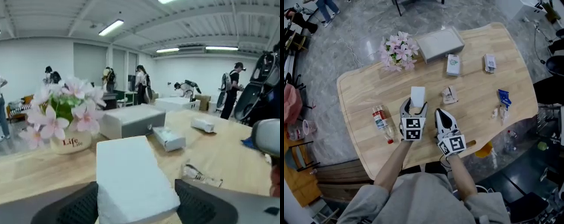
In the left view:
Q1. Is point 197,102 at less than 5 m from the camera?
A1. Yes.

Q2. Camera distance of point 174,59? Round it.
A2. Maybe 5.7 m.

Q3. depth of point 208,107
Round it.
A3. Around 4.7 m.

